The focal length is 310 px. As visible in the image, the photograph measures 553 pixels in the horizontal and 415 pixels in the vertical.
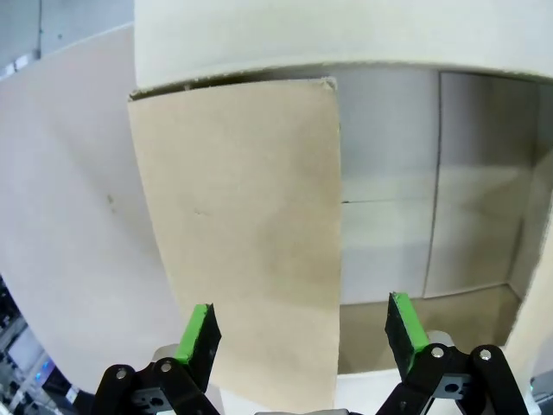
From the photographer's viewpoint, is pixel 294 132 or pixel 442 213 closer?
pixel 294 132

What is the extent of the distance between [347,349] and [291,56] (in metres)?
0.254

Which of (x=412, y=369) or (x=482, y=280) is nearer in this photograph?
(x=412, y=369)

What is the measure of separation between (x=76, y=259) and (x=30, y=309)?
0.215 metres

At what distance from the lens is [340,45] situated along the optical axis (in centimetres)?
15.3

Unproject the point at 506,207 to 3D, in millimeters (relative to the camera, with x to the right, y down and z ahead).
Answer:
(250, -6, 276)

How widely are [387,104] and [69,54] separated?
0.314 metres

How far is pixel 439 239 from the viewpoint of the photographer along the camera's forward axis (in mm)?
296

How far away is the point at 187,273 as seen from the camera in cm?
20.0

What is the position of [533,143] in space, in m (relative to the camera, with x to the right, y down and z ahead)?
(0.272, -0.072, 0.246)

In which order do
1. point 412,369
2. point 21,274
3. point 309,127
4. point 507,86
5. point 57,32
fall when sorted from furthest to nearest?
1. point 57,32
2. point 21,274
3. point 507,86
4. point 309,127
5. point 412,369

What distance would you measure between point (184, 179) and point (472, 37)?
192 millimetres

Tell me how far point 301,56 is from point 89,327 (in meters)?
0.467

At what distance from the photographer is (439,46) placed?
0.481 feet

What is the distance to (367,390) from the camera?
0.252 m

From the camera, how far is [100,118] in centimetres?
26.9

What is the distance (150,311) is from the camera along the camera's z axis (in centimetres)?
36.8

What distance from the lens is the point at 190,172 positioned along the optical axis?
0.167m

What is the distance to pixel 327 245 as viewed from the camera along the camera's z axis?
14.9cm

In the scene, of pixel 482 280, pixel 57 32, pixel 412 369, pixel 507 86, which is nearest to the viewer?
pixel 412 369

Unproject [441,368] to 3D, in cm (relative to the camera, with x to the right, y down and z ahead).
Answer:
(5.0, 4.7, 7.8)

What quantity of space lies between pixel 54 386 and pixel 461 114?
2.130 metres

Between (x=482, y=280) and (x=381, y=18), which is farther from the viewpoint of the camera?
(x=482, y=280)
